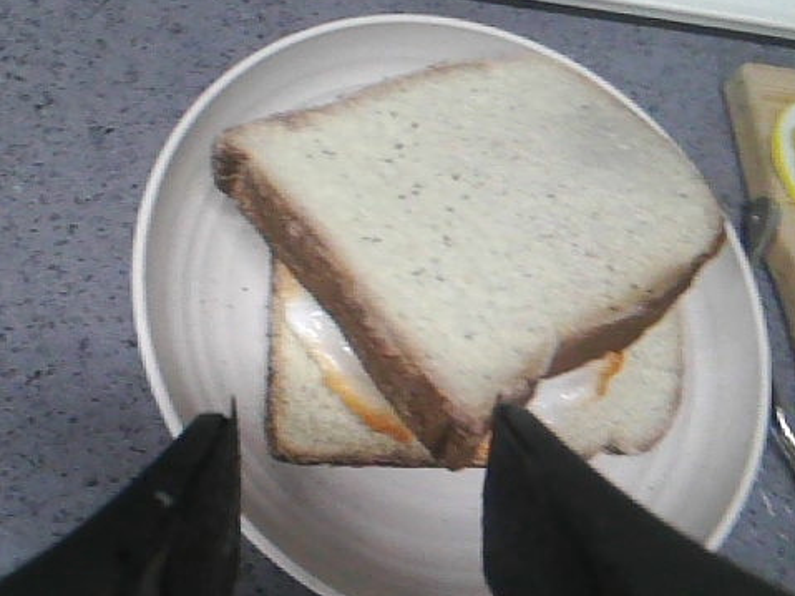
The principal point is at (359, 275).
**Question:** From the spot where the gripper fingertips meet, where is the bread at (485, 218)? I want three numbers in inches, along the camera axes x right, y down, z forward.
**Answer:** [1.4, -1.9, 4.6]

